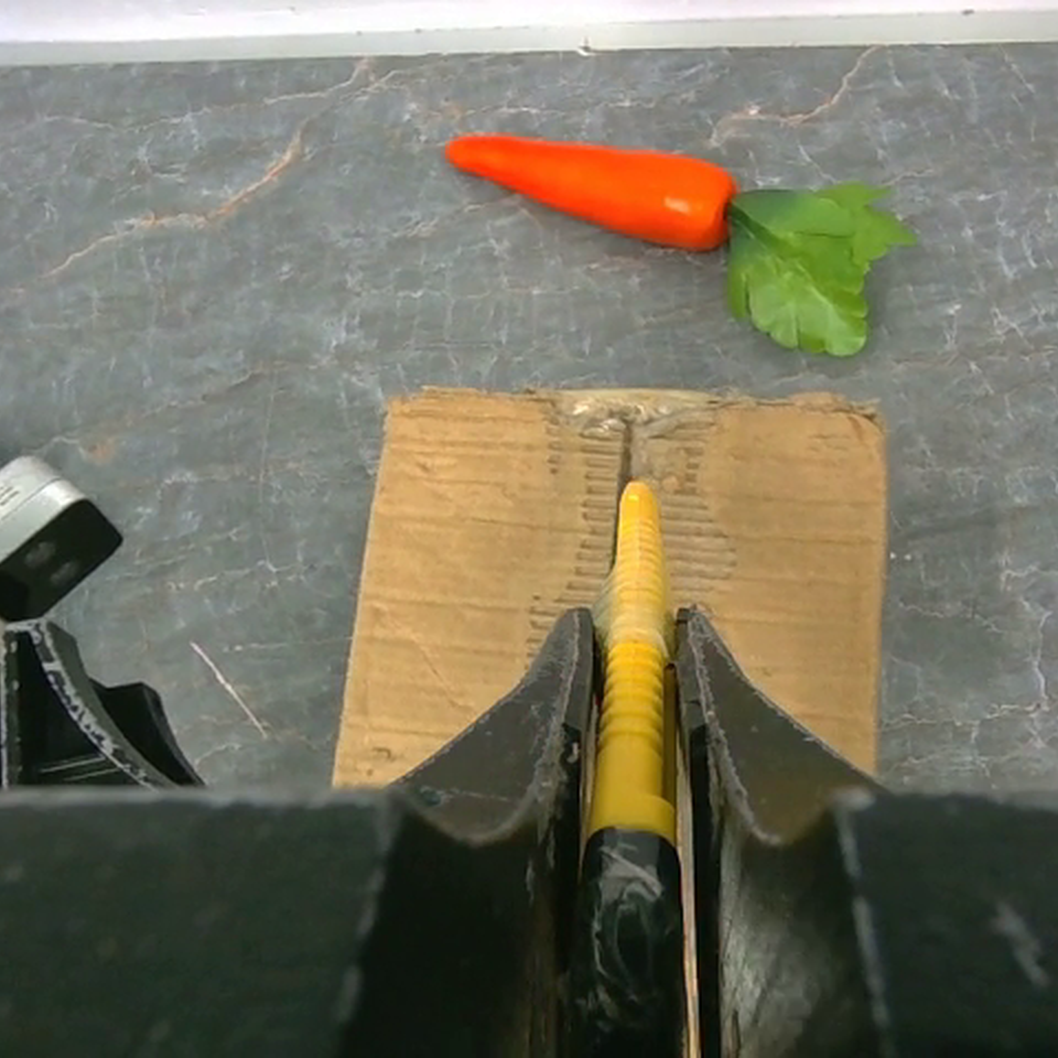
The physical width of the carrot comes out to 3.8 cm.
